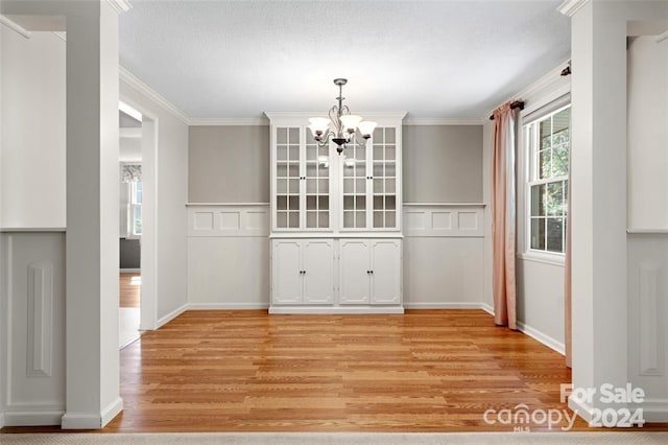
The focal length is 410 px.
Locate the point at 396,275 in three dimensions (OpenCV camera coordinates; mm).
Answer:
(779, 661, 5184)

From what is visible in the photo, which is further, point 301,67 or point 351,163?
point 351,163

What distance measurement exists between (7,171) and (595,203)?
341cm

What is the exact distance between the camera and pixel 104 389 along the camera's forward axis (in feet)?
7.63

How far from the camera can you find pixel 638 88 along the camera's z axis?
2691 mm

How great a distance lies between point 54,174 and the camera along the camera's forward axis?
111 inches

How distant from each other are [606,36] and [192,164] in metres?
4.64

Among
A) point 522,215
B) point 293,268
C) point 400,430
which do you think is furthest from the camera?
point 293,268

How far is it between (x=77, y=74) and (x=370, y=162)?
3.51m

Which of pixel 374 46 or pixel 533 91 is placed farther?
pixel 533 91

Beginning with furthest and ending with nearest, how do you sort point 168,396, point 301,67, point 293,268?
point 293,268 → point 301,67 → point 168,396

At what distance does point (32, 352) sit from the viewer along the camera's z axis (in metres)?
2.31

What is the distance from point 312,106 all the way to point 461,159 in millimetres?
2120

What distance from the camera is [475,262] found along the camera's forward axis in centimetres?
547

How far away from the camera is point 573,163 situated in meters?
2.54

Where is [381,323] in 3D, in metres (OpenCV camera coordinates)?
(0.54, 1.14, 4.68)

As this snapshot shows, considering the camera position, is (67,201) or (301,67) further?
(301,67)

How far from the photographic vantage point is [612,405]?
2314mm

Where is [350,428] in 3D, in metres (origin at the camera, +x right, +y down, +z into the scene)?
(0.09, 1.14, 2.28)

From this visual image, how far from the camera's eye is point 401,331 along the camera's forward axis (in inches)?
169

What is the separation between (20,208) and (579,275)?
3.41 m

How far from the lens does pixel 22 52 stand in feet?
8.42

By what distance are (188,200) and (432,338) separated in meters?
3.53
